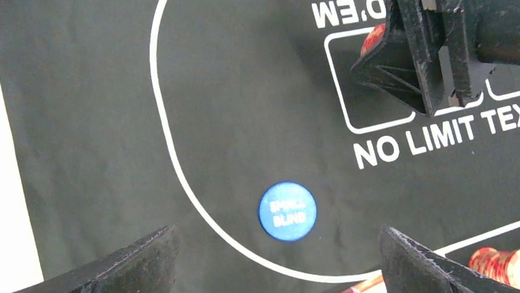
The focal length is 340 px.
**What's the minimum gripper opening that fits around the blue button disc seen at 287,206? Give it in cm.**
4.8

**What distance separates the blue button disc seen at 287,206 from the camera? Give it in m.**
0.284

